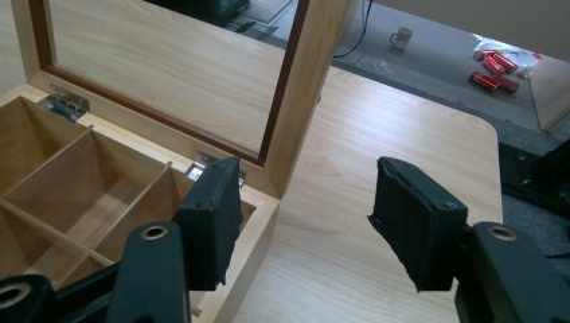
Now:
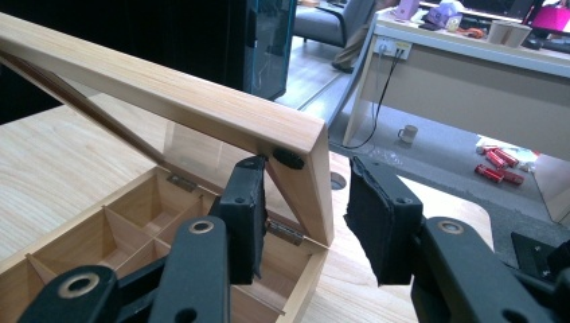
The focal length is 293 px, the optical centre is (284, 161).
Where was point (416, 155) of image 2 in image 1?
[408, 63]
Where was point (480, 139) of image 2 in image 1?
[480, 42]
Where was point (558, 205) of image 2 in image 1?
[549, 112]
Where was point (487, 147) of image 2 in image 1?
[485, 51]
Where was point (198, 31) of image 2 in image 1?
out of view
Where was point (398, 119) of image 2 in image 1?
[391, 20]
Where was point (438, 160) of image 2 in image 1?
[432, 68]
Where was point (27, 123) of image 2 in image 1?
out of view
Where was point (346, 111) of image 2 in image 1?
hidden
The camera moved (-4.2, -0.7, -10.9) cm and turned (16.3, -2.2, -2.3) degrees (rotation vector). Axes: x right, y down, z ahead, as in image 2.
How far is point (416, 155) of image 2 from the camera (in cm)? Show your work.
In image 1: (408, 63)
Lens distortion: small
Corrected for the turn = (408, 63) rotated by (-16.3, 2.2, 2.3) degrees = (417, 154)
Disparity in x = 417 - 416 = 1 px, too small to triangulate
Depth: about 188.2 cm
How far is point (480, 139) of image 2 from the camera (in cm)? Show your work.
In image 1: (480, 42)
Lens distortion: small
Corrected for the turn = (480, 42) rotated by (-16.3, 2.2, 2.3) degrees = (486, 137)
Disparity in x = 486 - 480 = 6 px, too small to triangulate
Depth: about 219.6 cm
